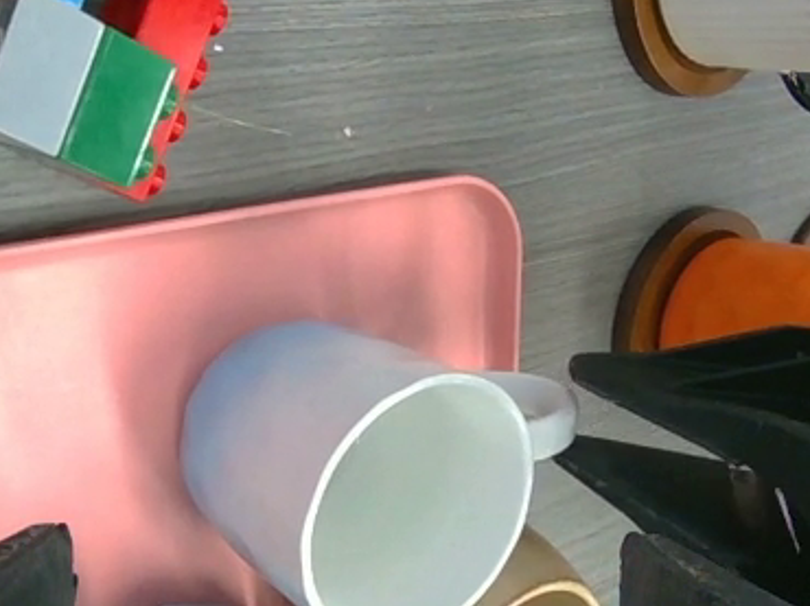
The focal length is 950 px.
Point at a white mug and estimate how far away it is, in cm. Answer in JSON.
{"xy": [401, 508], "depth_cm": 31.8}
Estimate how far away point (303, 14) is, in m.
0.306
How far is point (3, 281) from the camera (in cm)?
27.4
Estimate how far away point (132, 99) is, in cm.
21.9
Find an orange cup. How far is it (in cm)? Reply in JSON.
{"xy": [756, 285], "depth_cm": 41.3}
